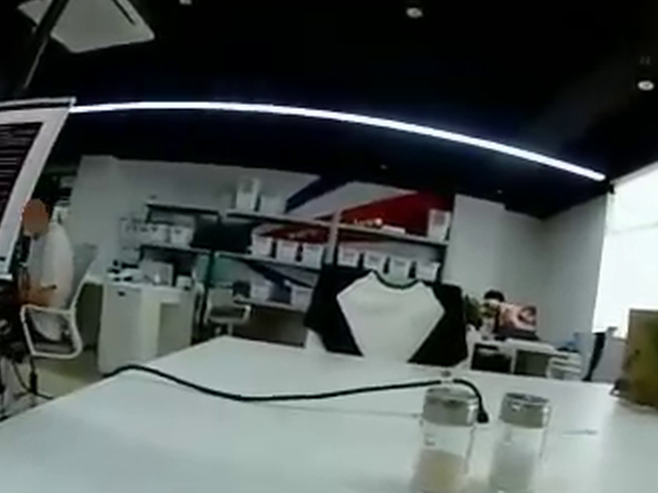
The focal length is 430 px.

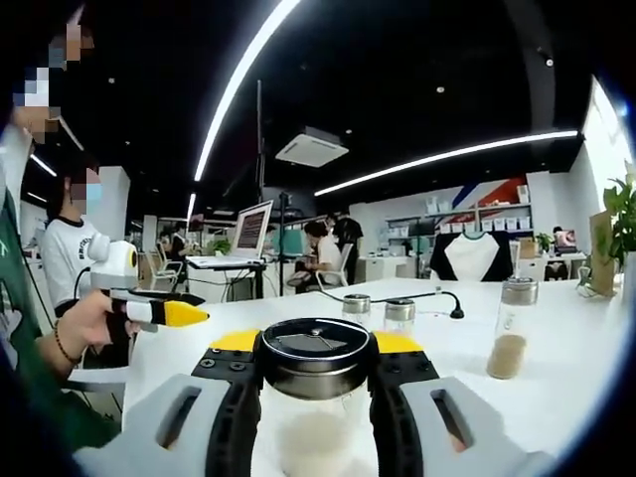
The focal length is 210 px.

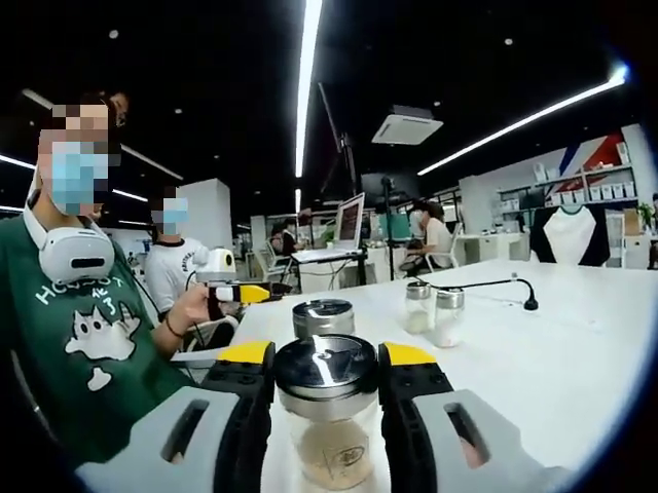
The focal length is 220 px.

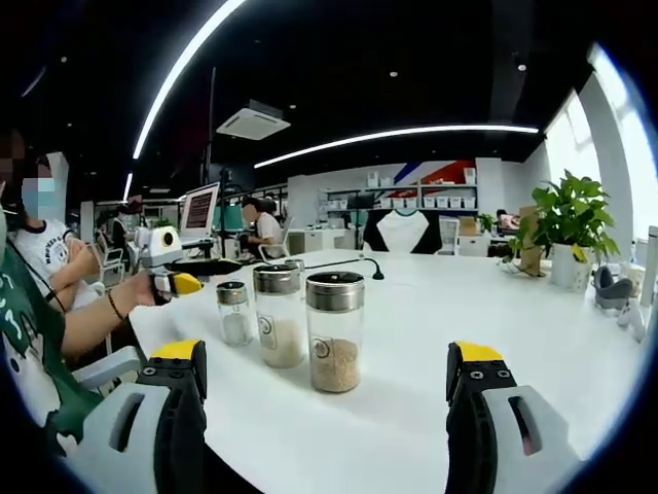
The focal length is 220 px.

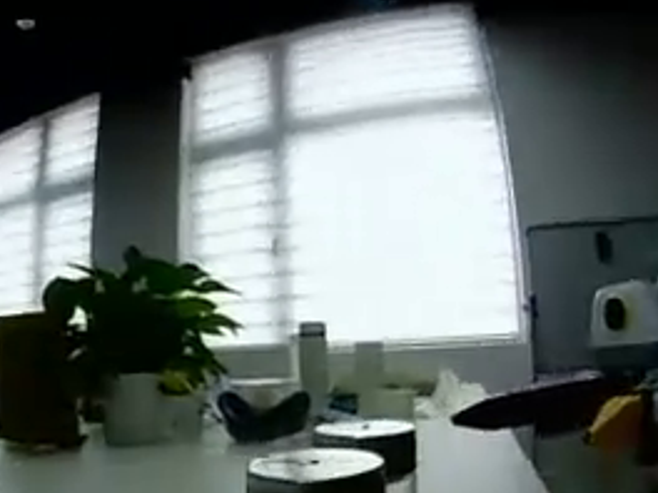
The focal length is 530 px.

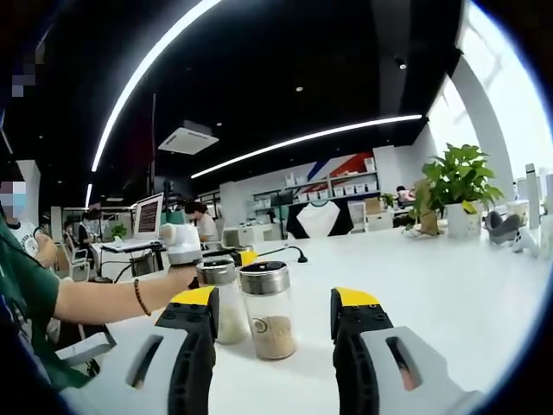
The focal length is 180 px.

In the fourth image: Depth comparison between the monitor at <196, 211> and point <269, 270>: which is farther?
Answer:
I'd go with the monitor at <196, 211>.
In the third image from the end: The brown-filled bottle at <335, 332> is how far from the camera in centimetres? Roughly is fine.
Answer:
The brown-filled bottle at <335, 332> sits about 18 centimeters away.
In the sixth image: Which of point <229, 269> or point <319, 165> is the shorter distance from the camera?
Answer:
Point <229, 269> is nearer.
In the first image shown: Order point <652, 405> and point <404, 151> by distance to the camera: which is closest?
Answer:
Going with point <652, 405>.
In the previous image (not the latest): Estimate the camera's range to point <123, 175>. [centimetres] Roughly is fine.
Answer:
Approximately 307 centimeters.
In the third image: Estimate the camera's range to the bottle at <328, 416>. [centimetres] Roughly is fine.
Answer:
Its depth is about 8 centimeters.
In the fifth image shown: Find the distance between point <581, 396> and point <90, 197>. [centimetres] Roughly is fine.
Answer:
Approximately 334 centimeters.
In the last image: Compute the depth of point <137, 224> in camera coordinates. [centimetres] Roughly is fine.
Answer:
The camera is 88 centimeters from point <137, 224>.
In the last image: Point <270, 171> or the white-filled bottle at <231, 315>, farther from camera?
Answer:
Point <270, 171> lies farther out.
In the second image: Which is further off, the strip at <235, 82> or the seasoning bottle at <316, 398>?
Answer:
The strip, by depth.
